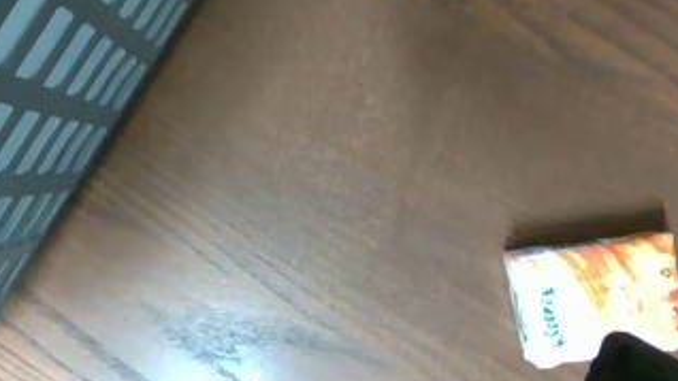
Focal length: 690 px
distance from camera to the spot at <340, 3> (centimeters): 37.4
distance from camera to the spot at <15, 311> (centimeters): 37.6
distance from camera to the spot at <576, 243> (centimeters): 36.7
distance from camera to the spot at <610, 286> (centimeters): 33.4
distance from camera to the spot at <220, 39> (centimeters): 37.5
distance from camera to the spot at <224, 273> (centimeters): 37.3
